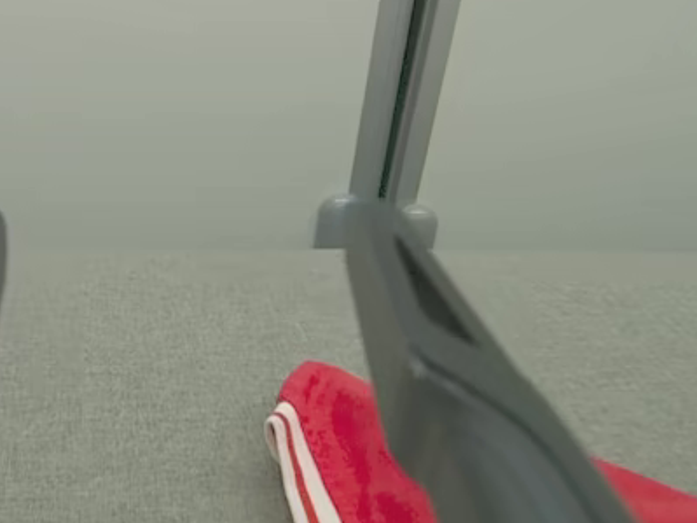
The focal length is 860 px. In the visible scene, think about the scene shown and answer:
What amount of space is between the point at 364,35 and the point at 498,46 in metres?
0.116

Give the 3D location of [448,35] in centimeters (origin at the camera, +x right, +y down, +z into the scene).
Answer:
(8.6, -19.5, 73.9)

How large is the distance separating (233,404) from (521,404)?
0.903 feet

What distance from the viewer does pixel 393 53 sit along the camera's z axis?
2.463 feet

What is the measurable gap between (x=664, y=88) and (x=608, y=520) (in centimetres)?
80.5

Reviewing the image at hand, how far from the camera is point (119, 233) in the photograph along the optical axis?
0.783 meters

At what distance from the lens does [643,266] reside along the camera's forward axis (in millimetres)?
518

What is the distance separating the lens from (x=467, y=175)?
819 mm

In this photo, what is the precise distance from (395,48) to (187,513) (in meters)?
0.539

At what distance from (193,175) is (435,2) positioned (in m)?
0.260

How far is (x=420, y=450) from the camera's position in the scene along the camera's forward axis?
0.086 metres

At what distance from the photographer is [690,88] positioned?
2.680 ft

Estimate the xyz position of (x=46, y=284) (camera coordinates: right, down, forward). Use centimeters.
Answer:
(-14.8, 1.2, 40.9)

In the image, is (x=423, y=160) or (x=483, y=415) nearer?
(x=483, y=415)

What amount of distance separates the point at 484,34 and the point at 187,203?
0.991 feet

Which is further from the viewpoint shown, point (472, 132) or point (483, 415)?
point (472, 132)

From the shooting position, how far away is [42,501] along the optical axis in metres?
0.287

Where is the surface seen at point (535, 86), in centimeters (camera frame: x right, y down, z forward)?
(16.5, -15.7, 78.2)

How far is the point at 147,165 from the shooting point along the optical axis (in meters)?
0.751

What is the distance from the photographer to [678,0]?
766mm
